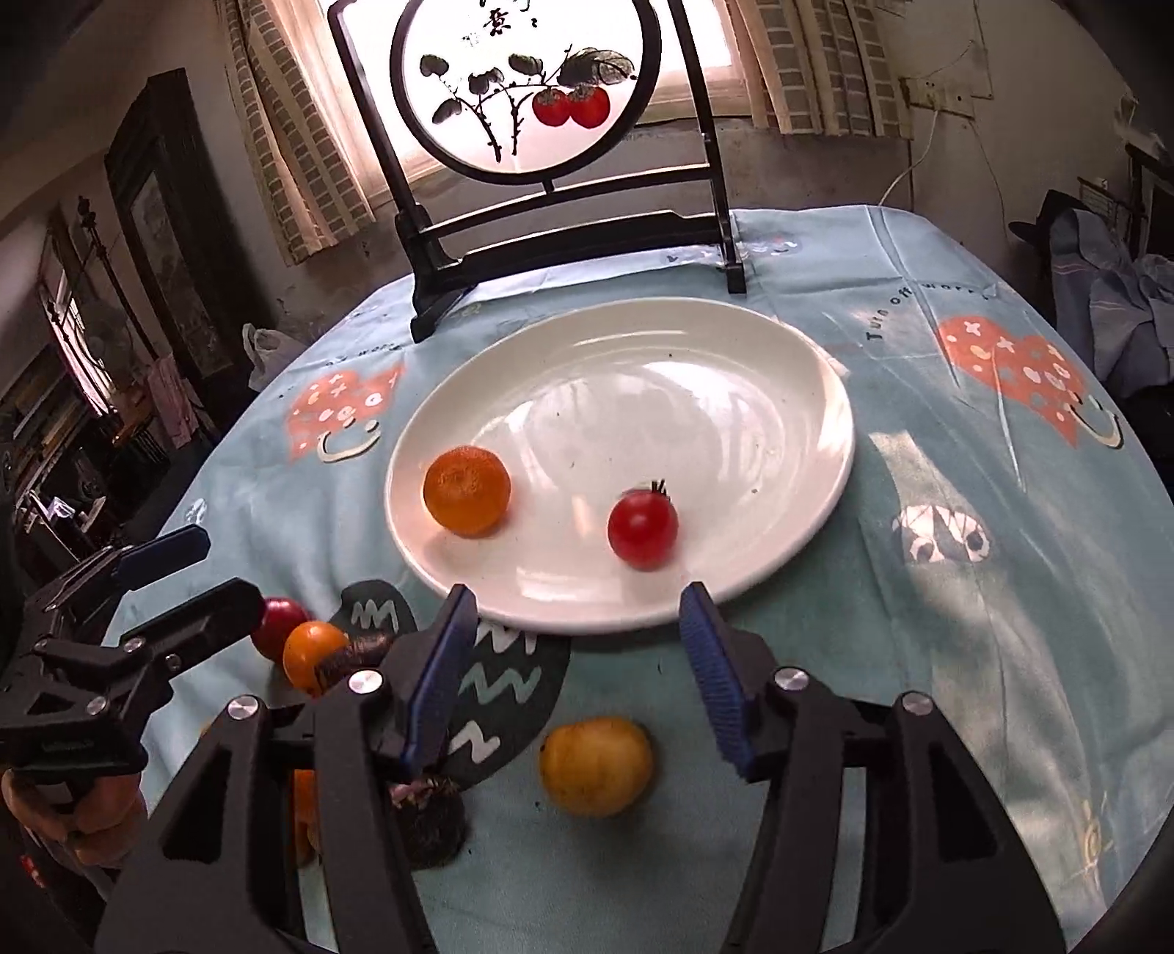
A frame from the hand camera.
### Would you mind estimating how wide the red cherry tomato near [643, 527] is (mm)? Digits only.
30

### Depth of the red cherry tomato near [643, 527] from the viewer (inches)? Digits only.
7.0

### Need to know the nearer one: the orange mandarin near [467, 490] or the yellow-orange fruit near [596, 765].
yellow-orange fruit

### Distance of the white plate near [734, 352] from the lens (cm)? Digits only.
27.5

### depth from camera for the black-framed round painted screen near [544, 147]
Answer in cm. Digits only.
36.3

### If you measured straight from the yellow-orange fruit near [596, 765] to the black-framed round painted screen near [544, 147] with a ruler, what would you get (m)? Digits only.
0.488

